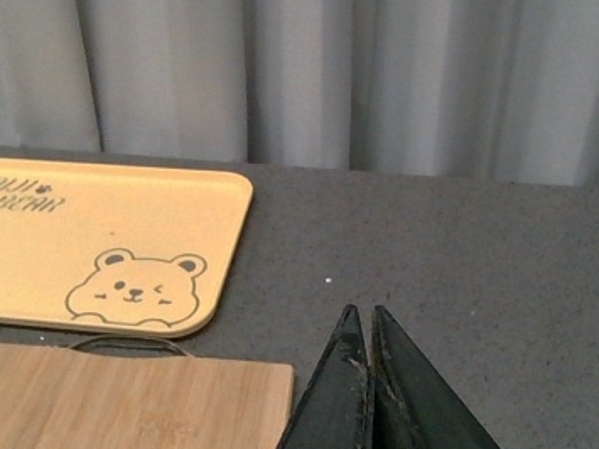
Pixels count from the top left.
> Please estimate how far the surface at (186, 289) lies from the surface at (238, 76). (in meters) Round it.
0.25
> The surface at (186, 289) and the surface at (238, 76): which of them is farther from the lens?
surface at (238, 76)
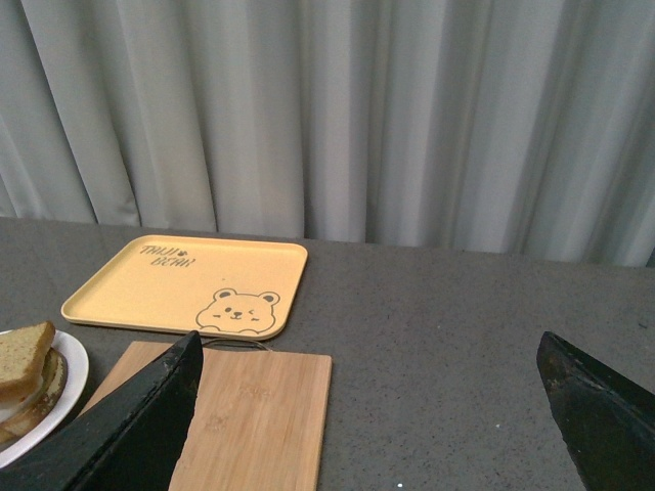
> Please estimate how far the surface at (402, 399) lies from the surface at (512, 408). (in meters) Round it.
0.11
> The surface at (402, 399) and the surface at (599, 336): which of them is farther from the lens?
surface at (599, 336)
